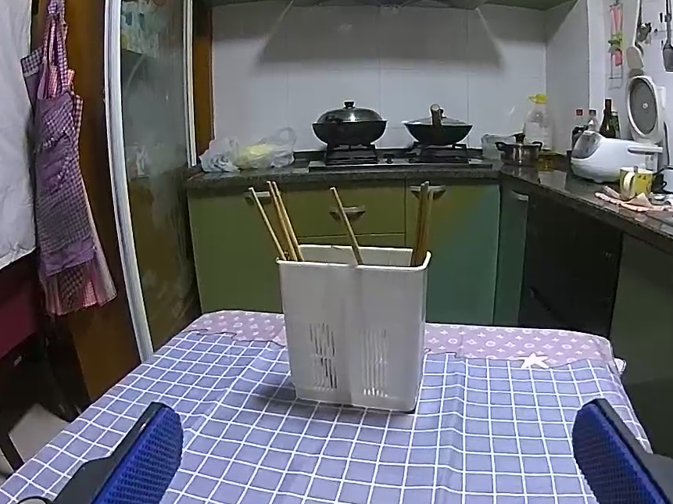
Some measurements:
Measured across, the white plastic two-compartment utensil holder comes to 14 cm.
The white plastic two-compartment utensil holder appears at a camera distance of 46 cm.
